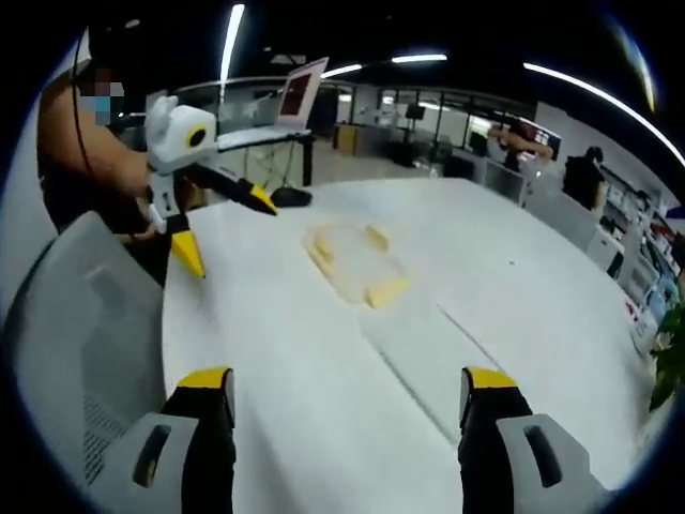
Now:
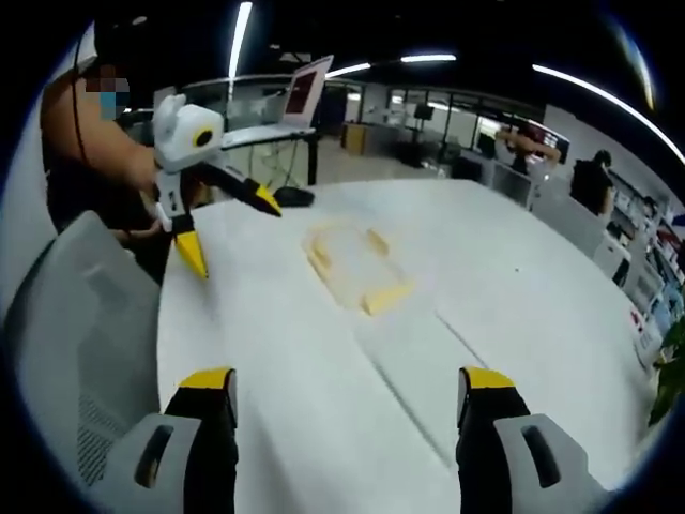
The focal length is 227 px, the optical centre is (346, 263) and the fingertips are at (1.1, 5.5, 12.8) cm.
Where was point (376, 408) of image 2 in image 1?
[379, 402]
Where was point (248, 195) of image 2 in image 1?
[243, 195]
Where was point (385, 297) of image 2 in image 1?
[387, 291]
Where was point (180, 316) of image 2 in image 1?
[177, 317]
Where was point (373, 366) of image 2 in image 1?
[379, 356]
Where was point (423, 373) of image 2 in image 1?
[428, 361]
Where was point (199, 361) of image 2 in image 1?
[198, 360]
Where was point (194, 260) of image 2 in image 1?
[190, 260]
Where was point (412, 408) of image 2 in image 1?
[420, 394]
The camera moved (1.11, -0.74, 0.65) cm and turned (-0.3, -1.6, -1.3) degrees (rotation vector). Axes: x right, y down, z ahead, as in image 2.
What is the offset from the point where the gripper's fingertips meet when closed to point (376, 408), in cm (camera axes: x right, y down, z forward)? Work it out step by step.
Match in image 1: (379, 402)
Lens distortion: too large to triangulate
Estimated depth ≈ 17.3 cm
Right of the camera ≈ 2.7 cm
Down from the camera ≈ 13.1 cm
From the fingertips = (right, down, depth) - fingertips = (2.7, 13.1, 17.3) - (1.1, 5.5, 12.8) = (1.6, 7.6, 4.5) cm
Between the fingers? no
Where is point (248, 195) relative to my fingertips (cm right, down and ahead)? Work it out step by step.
Match in image 1: (243, 195)
Lens distortion: too large to triangulate
Estimated depth ≈ 26.2 cm
Right of the camera ≈ -12.4 cm
Down from the camera ≈ -8.7 cm
From the fingertips = (right, down, depth) - fingertips = (-12.4, -8.7, 26.2) - (1.1, 5.5, 12.8) = (-13.5, -14.2, 13.4) cm
Between the fingers? no
